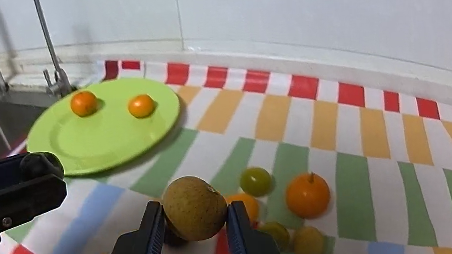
Was the camera aimed too far left to have the striped cloth at 432,210 centred?
Options: yes | no
Answer: yes
Suppose a toy car drives from the striped cloth at 432,210 straight to the photo's left side. Does it have to cross the middle of the photo?
Options: yes | no
Answer: yes
